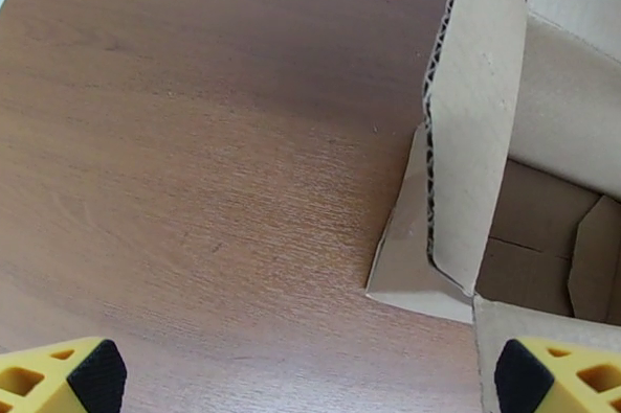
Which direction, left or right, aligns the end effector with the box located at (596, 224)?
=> Right, as far as I can tell.
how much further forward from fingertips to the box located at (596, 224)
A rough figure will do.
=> Estimated 8 inches.
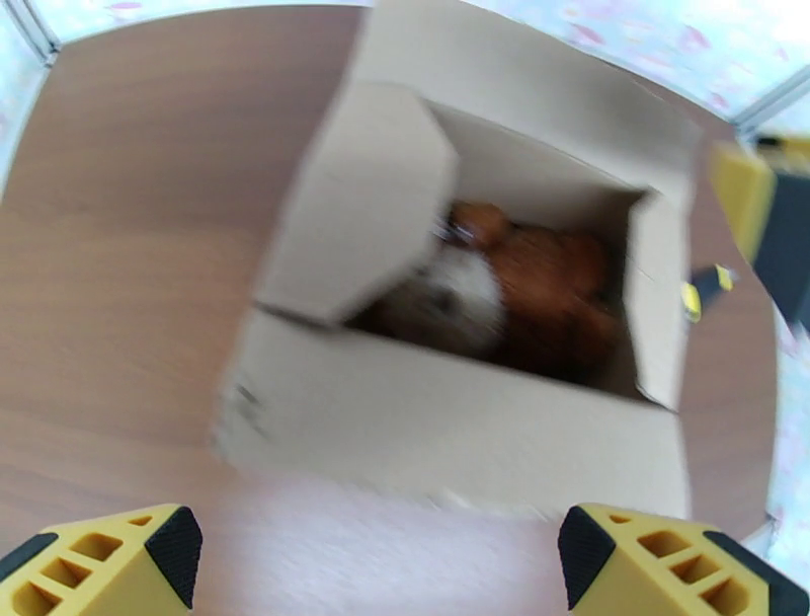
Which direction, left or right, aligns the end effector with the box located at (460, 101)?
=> Right, as far as I can tell.
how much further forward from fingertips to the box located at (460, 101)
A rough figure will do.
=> Estimated 7 inches.
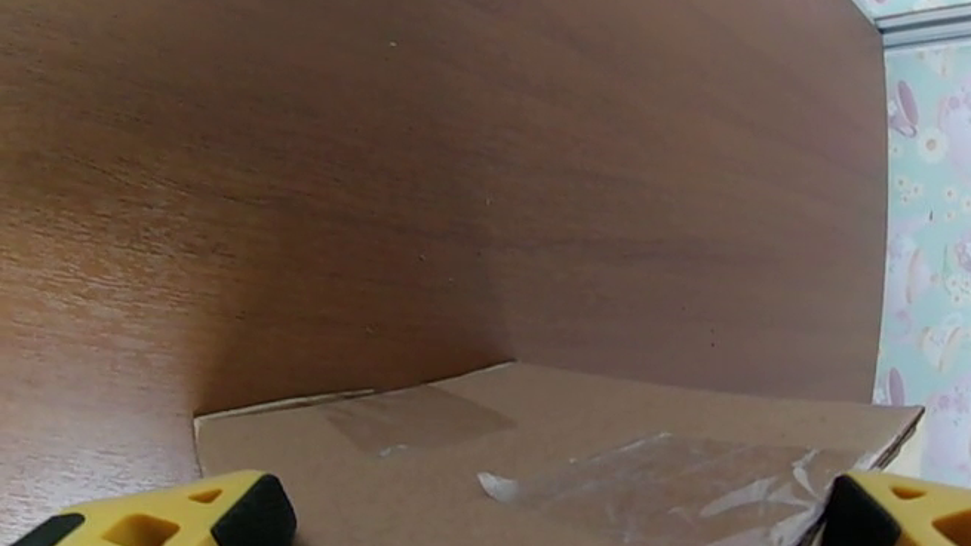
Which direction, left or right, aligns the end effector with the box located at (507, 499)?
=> Left, as far as I can tell.
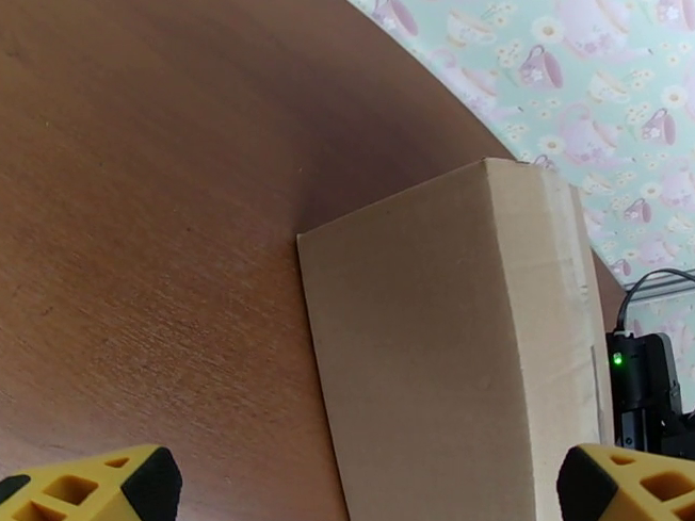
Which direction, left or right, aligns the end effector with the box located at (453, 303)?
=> Right, as far as I can tell.
